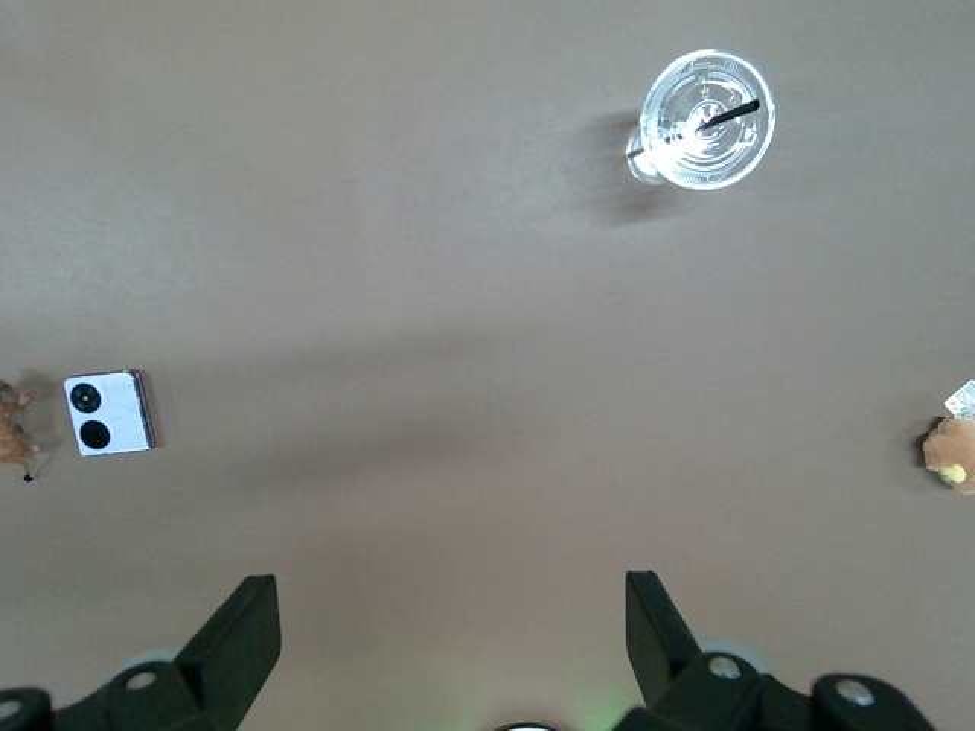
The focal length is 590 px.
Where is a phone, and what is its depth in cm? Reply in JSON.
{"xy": [110, 414], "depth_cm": 60.5}
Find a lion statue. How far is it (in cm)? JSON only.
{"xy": [17, 434], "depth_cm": 61.0}
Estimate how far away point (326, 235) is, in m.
0.583
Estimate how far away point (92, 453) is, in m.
0.614
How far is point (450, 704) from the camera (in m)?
0.689
